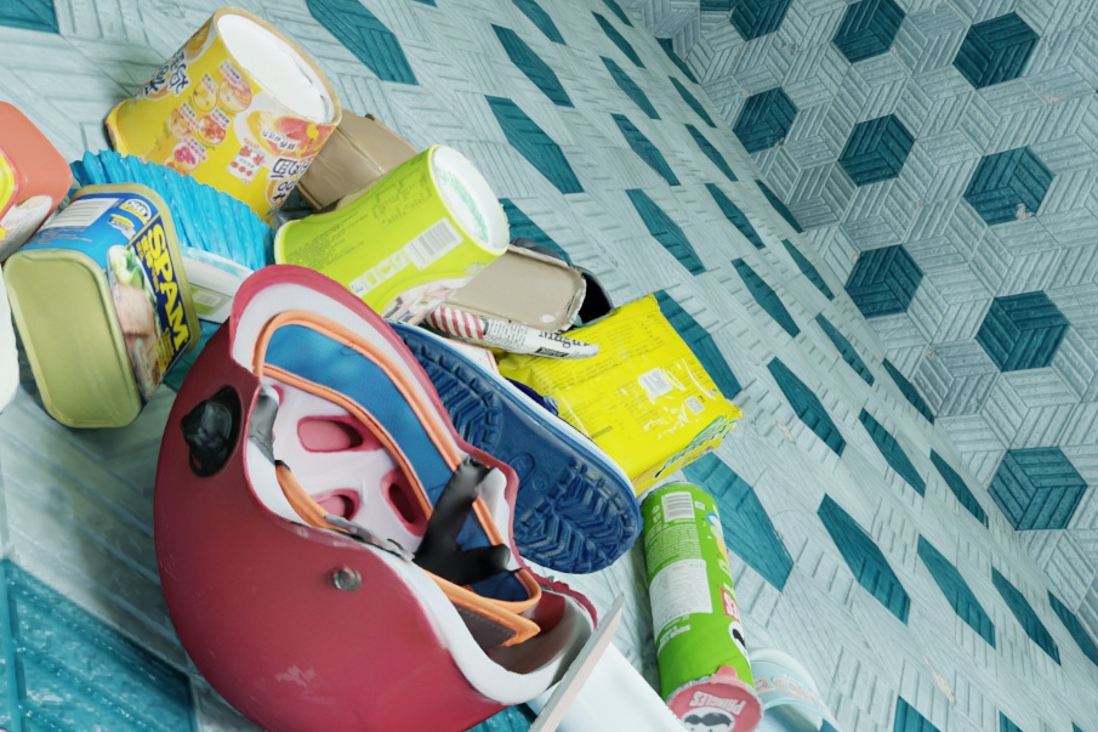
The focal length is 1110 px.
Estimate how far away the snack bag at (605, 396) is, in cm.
94.8
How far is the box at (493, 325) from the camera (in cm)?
82.8
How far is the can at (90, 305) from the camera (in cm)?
56.6
